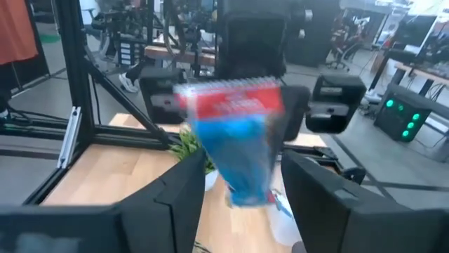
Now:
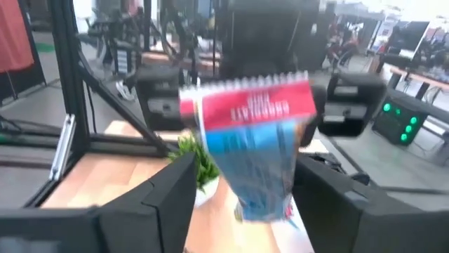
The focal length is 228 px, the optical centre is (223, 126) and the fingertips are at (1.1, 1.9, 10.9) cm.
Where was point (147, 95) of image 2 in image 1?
[150, 91]
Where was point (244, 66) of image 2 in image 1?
[238, 67]
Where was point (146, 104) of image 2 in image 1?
[149, 99]
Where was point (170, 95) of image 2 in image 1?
[171, 91]
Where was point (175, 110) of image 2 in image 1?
[175, 105]
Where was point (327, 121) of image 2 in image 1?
[315, 118]
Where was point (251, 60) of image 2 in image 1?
[244, 62]
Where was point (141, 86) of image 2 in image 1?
[145, 83]
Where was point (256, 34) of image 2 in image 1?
[249, 39]
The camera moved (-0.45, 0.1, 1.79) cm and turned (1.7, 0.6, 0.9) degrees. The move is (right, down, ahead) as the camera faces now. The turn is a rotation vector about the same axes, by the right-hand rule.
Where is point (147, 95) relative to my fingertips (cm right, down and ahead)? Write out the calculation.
Match in image 1: (150, 91)
Lens distortion: small
Corrected for the turn = (150, 91) rotated by (-1.7, -0.6, -0.9) degrees = (147, 99)
Parallax in y = 99 − 95 = 4 px, too small to triangulate
Depth by eye ≈ 17.6 cm
Right of the camera = (x − centre x) × depth ÷ focal length = (147 − 223) × 17.6 ÷ 228 = -5.9 cm
Down from the camera = (y − centre y) × depth ÷ focal length = (95 − 126) × 17.6 ÷ 228 = -2.4 cm
From the fingertips = (right, down, depth) − fingertips = (-5.9, -2.4, 17.6) − (1.1, 1.9, 10.9) = (-7.0, -4.3, 6.7) cm
Would the fingertips close on that exact spot? no
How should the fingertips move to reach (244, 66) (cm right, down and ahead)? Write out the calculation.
Match in image 1: (238, 67)
Lens distortion: small
Corrected for the turn = (238, 67) rotated by (-1.7, -0.6, -0.9) degrees = (235, 74)
Parallax in x = 235 − 244 = -9 px, too small to triangulate
Depth by eye ≈ 17.8 cm
Right of the camera = (x − centre x) × depth ÷ focal length = (244 − 223) × 17.8 ÷ 228 = 1.6 cm
Down from the camera = (y − centre y) × depth ÷ focal length = (66 − 126) × 17.8 ÷ 228 = -4.7 cm
From the fingertips = (right, down, depth) − fingertips = (1.6, -4.7, 17.8) − (1.1, 1.9, 10.9) = (0.5, -6.6, 6.9) cm
Would the fingertips close on that exact spot? no
